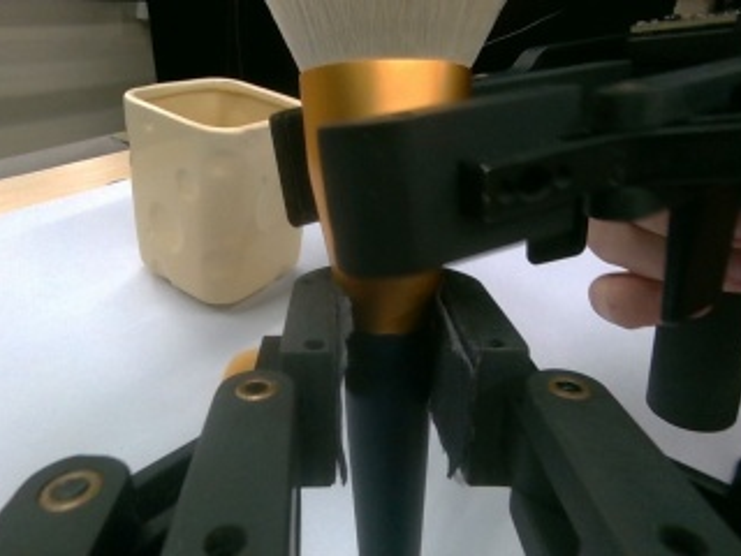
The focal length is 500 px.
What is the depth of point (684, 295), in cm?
10.0
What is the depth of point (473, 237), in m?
0.08
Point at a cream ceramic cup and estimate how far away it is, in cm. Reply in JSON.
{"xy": [218, 237], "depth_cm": 26.5}
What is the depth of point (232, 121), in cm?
31.9
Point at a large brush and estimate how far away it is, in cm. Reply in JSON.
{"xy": [385, 52], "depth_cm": 7.2}
